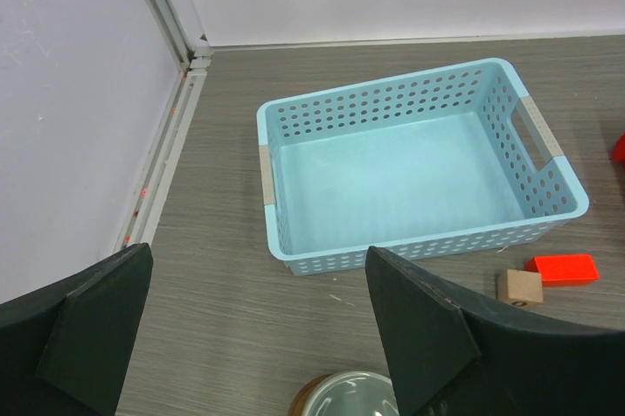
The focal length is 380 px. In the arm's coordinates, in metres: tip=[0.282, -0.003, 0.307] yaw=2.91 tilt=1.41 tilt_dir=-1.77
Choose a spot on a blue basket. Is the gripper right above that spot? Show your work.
Blue basket: at (418, 250)
Where the gripper would land: (310, 364)
Offset right in the image ≈ 0.120 m
Offset up in the image ≈ 0.099 m
Image right, in the arm's axes = (cos(yaw), sin(yaw)) = (cos(2.91), sin(2.91)) = (-0.973, 0.230)
Image up, in the arm's axes = (-sin(yaw), cos(yaw)) = (-0.230, -0.973)
Move = offset right × image right + offset up × image up = 0.120 × (-0.973, 0.230) + 0.099 × (-0.230, -0.973) = (-0.140, -0.069) m
Target = tip + move = (0.282, -0.003) + (-0.140, -0.069) = (0.142, -0.072) m
Distance to move = √((-0.140)² + (-0.069)²) = 0.156 m
Lined up (within 0.02 m)? 0.156 ≥ 0.02, so no
